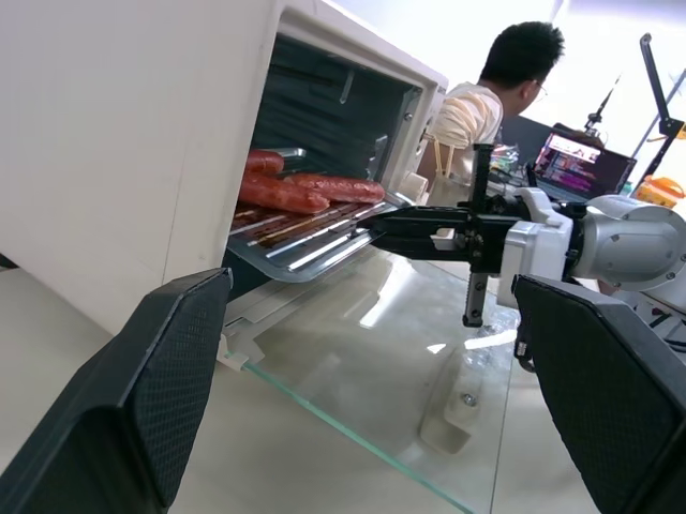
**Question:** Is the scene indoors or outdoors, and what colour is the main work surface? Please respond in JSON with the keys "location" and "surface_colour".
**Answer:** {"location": "indoors", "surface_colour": "white"}

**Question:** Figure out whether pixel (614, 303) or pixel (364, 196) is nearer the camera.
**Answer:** pixel (614, 303)

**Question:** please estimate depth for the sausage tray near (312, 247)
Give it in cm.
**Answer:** approx. 25.7 cm

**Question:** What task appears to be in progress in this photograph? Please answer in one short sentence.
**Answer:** A robotic arm appears to be moving a tray of sausages into or out of a small oven.

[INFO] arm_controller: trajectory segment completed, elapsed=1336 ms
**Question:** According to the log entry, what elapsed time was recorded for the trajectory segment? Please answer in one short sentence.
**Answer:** The recorded elapsed time was 1336 ms.

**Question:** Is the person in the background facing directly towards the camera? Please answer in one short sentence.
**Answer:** No, the person's face is turned away from the camera.

